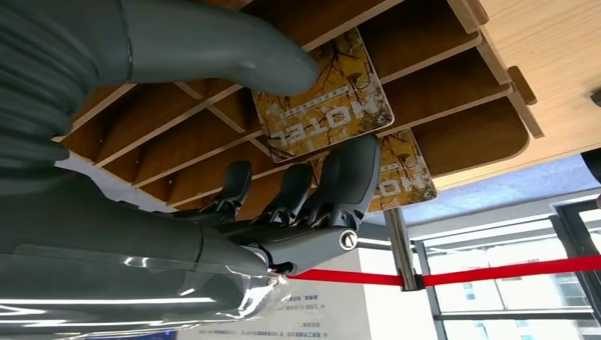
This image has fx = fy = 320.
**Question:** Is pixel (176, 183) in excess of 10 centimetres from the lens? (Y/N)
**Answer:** Y

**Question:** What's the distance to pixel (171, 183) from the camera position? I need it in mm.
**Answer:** Pixel (171, 183) sits about 232 millimetres away.

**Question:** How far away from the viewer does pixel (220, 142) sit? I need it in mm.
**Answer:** Somewhere near 168 millimetres.

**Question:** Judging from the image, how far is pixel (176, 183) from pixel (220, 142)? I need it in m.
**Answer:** About 0.080 metres apart.

